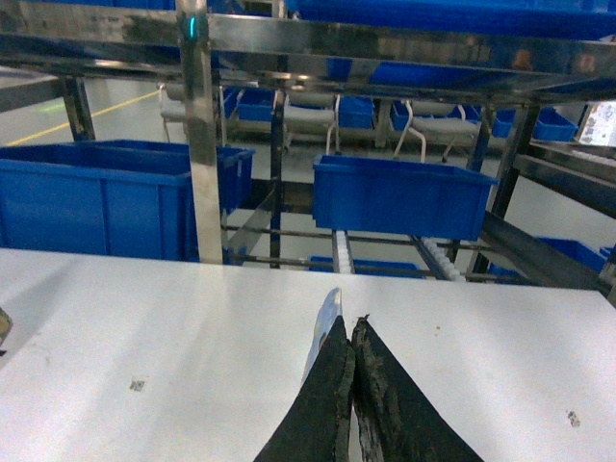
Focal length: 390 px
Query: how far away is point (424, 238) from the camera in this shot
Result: 104.7 centimetres
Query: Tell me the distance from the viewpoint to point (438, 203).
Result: 101.1 centimetres
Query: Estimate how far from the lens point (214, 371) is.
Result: 43.4 centimetres
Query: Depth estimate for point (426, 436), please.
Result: 6.4 centimetres
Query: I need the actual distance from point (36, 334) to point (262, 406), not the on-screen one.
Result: 29.9 centimetres
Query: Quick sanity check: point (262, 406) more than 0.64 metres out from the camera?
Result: no
